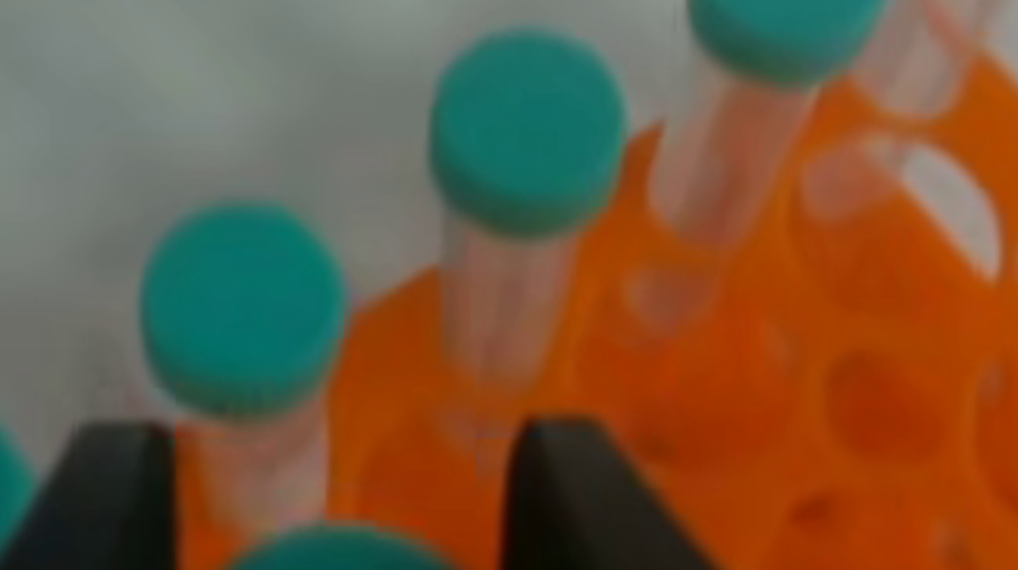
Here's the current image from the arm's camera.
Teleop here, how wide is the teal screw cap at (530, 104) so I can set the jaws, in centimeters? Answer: Approximately 2.0 centimeters.
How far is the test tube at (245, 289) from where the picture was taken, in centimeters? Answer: Maybe 18.3 centimeters.
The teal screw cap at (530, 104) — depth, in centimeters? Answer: I'd estimate 19.4 centimeters.
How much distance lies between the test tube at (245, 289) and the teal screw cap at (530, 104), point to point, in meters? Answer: I get 0.036 meters.
